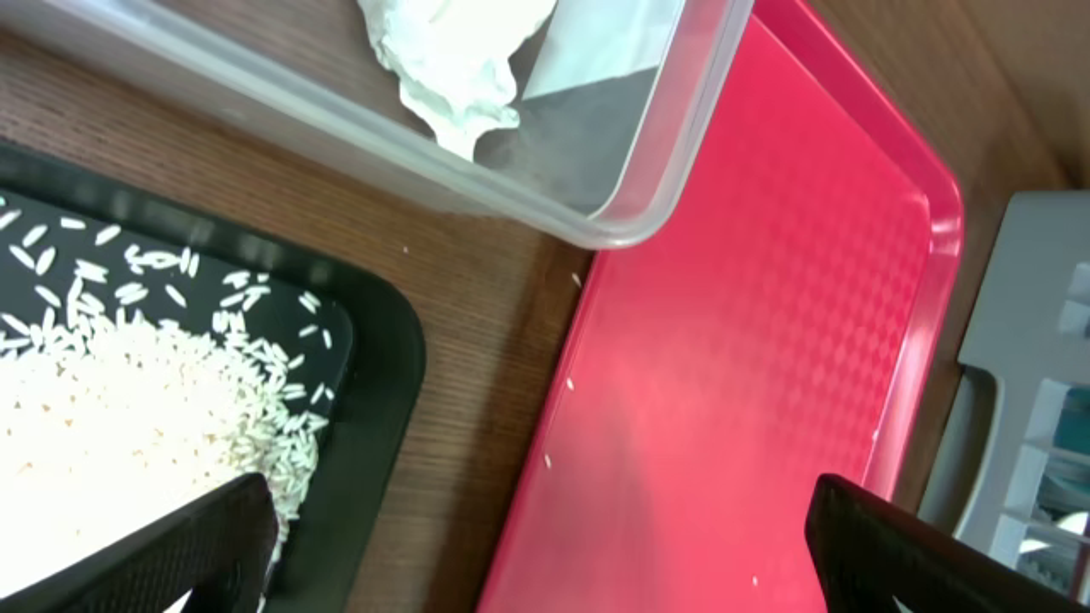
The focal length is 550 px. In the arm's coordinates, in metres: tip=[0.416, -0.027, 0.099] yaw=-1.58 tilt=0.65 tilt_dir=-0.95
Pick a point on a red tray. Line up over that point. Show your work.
Red tray: pixel (743, 372)
Spot straight below the gripper: (411, 407)
Gap right in the picture ≈ 0.193 m
Gap up in the picture ≈ -0.017 m (as if seen from straight overhead; perspective puts the point's pixel above the landing spot)
Picture right, in the arm's axes = (cos(yaw), sin(yaw)) = (cos(-1.58), sin(-1.58)) = (-0.009, -1.000)
Picture up, in the arm's axes = (-sin(yaw), cos(yaw)) = (1.000, -0.009)
Move = gap right × picture right + gap up × picture up = 0.193 × (-0.009, -1.000) + (-0.017) × (1.000, -0.009) = (-0.019, -0.193) m
New position = tip + move = (0.416, -0.027) + (-0.019, -0.193) = (0.397, -0.220) m
Length of the move = √((-0.019)² + (-0.193)²) = 0.194 m
Lined up before moving (within 0.02 m)? 0.194 ≥ 0.02, so no
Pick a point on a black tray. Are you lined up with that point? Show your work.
Black tray: pixel (377, 397)
Spot straight below the gripper: (411, 407)
Gap right in the picture ≈ -0.005 m
Gap up in the picture ≈ 0.000 m
Picture right, in the arm's axes = (cos(yaw), sin(yaw)) = (cos(-1.58), sin(-1.58)) = (-0.009, -1.000)
Picture up, in the arm's axes = (-sin(yaw), cos(yaw)) = (1.000, -0.009)
Move = gap right × picture right + gap up × picture up = -0.005 × (-0.009, -1.000) + 0.000 × (1.000, -0.009) = (0.000, 0.005) m
New position = tip + move = (0.416, -0.027) + (0.000, 0.005) = (0.416, -0.022) m
Length of the move = √(0.000² + 0.005²) = 0.005 m
Lined up (within 0.02 m)? 0.005 < 0.02, so yes
